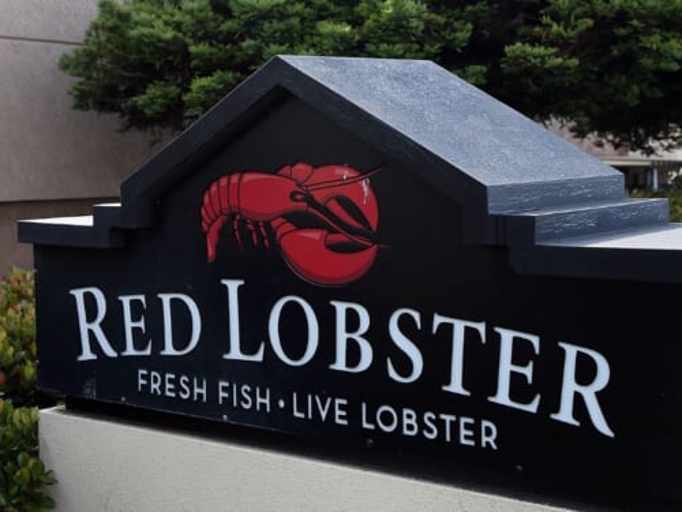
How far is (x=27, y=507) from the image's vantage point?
14.1 ft

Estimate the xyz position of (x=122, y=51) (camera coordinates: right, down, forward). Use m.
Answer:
(-1.90, -1.77, 10.28)

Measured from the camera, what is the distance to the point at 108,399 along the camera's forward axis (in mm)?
4289

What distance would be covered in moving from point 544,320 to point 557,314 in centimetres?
4

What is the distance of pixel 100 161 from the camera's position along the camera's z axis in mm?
11534

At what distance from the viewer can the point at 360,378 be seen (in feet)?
11.7

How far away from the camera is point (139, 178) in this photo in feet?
13.1

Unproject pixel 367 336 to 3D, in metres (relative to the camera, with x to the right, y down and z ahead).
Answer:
(0.08, 0.24, 3.54)

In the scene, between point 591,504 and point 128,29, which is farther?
point 128,29

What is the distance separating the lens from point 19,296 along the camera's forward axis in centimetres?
583

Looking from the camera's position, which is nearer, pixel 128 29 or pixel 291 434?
pixel 291 434

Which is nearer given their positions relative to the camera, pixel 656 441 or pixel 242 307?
pixel 656 441

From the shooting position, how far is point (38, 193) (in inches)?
428

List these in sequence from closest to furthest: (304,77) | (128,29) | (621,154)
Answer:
(304,77) → (128,29) → (621,154)

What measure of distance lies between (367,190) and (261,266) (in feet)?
1.63

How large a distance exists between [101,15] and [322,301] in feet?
24.5

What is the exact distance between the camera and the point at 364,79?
3724 millimetres

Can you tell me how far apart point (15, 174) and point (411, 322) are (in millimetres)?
7938

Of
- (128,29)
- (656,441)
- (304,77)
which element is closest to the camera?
(656,441)

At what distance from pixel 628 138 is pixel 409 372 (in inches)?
458

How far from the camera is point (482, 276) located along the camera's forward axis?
10.8 feet

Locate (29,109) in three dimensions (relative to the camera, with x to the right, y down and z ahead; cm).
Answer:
(-283, -133, 1081)

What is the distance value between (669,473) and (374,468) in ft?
3.10
